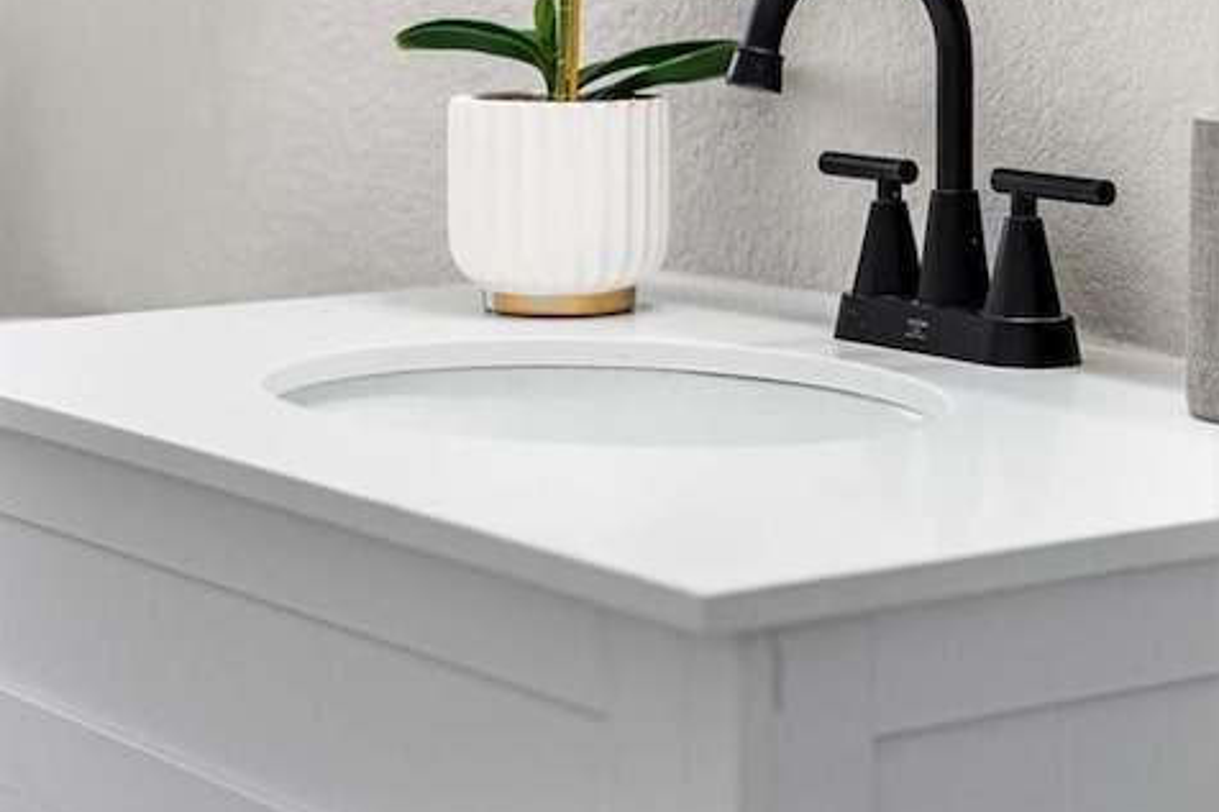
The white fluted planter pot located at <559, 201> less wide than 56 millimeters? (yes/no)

No

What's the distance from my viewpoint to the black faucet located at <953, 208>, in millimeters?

Looks like 1951 millimeters.

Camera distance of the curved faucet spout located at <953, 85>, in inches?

Approximately 77.4 inches.

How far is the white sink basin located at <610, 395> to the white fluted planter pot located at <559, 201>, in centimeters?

That's roughly 11.6 centimeters.

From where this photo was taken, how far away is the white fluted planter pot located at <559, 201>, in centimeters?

It's about 206.6 centimeters away.

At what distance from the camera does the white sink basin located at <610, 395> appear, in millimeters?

Approximately 2004 millimeters.

